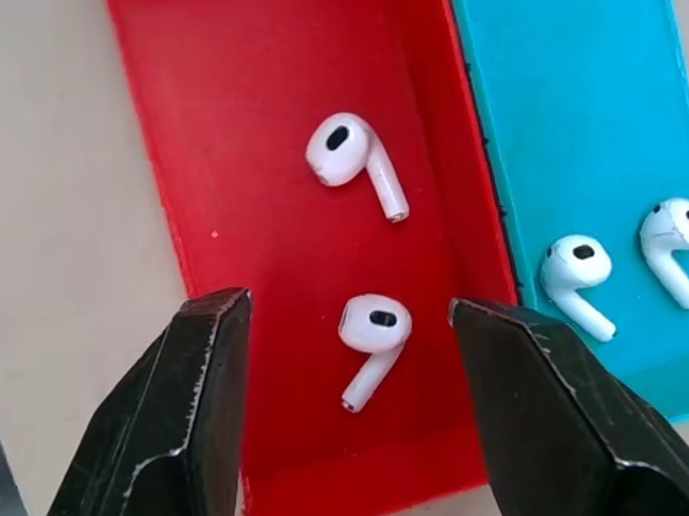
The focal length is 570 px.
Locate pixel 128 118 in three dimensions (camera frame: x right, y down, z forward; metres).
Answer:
(-0.061, -0.039, 0.159)

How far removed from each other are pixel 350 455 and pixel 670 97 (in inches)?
5.77

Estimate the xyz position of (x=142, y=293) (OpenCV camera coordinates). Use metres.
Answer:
(-0.057, 0.010, 0.161)

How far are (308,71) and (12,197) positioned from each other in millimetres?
90

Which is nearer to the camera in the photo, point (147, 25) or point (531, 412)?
point (531, 412)

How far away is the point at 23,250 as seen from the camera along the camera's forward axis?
15.5cm

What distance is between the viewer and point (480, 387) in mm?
93

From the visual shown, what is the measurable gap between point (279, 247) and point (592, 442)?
0.12 meters

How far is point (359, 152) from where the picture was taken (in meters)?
0.16

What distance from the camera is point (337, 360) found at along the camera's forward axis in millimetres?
169

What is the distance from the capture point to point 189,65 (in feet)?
0.53

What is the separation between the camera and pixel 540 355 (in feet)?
0.24

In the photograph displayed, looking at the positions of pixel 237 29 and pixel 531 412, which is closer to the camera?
pixel 531 412

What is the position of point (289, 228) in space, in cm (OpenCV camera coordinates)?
(-1.6, -0.9, 16.7)

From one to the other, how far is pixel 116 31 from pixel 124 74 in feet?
0.04

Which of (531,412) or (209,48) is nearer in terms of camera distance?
(531,412)

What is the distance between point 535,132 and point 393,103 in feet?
0.14

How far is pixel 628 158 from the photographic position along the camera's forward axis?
0.593ft

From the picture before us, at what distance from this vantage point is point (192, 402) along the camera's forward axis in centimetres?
6.4

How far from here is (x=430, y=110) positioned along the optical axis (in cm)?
16.5
